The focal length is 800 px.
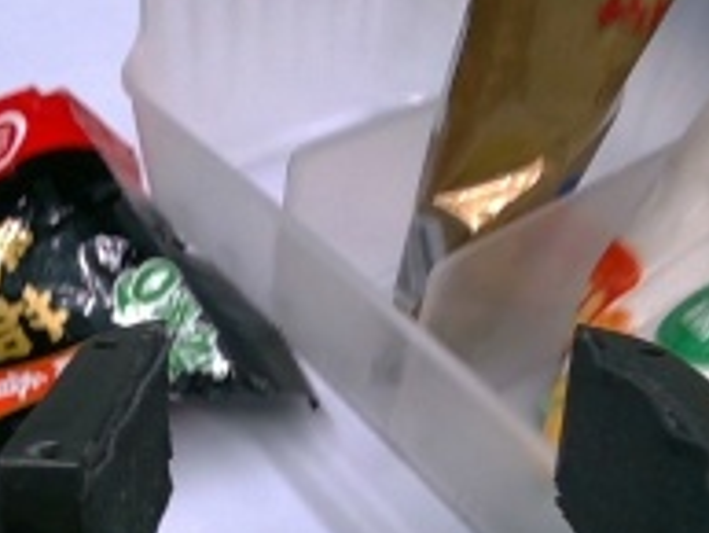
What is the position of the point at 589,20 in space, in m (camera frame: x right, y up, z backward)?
(0.050, 0.052, -0.179)

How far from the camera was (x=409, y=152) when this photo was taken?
22.7cm

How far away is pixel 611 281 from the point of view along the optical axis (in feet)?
0.616

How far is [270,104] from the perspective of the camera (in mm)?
299

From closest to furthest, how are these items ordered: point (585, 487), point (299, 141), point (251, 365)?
point (585, 487), point (251, 365), point (299, 141)

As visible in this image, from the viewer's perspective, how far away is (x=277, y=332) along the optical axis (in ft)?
0.723

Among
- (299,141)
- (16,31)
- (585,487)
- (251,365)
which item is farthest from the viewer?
(16,31)

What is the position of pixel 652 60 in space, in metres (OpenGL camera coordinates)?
(0.093, 0.065, -0.265)

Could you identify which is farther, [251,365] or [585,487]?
[251,365]

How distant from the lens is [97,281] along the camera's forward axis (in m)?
0.202

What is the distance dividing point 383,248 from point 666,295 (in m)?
0.096

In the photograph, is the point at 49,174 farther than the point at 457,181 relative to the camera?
Yes

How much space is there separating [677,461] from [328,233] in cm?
15.2

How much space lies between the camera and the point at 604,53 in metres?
0.183

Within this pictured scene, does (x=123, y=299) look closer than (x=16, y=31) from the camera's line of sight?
Yes

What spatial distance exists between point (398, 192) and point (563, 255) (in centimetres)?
5.5

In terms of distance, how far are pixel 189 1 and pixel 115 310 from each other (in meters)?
0.109

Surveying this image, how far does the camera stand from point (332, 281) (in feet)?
0.620

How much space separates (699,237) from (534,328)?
0.048 meters

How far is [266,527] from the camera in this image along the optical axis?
0.613ft

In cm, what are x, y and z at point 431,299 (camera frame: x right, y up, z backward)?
(1.6, -0.7, -17.1)

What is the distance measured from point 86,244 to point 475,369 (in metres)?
0.107

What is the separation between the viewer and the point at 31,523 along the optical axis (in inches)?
2.62
